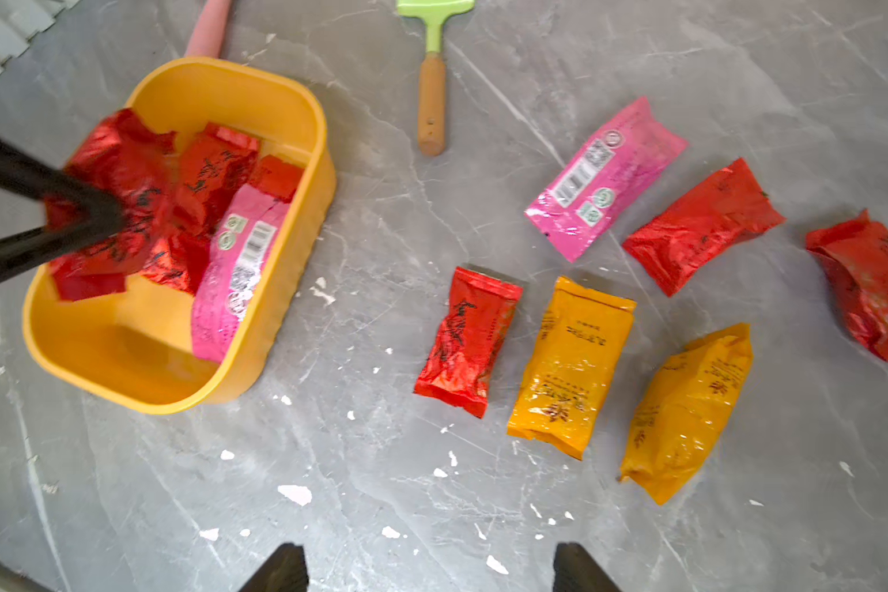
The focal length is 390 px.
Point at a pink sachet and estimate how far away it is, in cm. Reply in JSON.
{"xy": [601, 174], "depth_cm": 29.0}
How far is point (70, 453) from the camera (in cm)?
31.7
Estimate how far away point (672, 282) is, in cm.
29.5
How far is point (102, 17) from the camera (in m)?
0.407
